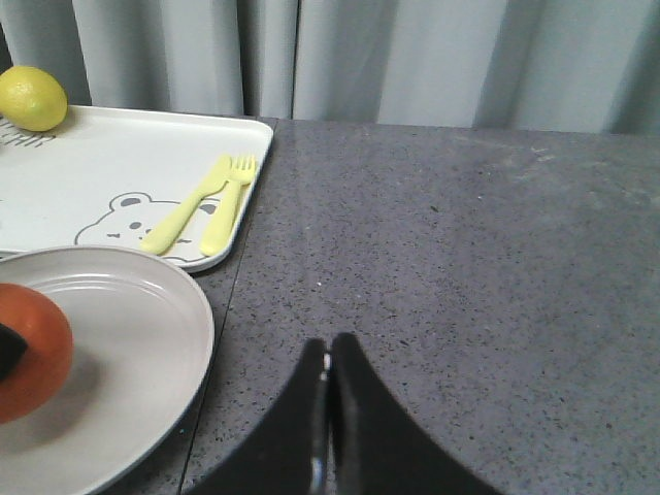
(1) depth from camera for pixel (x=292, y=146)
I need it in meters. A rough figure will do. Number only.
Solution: 0.58
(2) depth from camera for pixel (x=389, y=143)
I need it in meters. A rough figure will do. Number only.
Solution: 0.60
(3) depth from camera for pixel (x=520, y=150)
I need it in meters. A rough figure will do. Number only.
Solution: 0.60
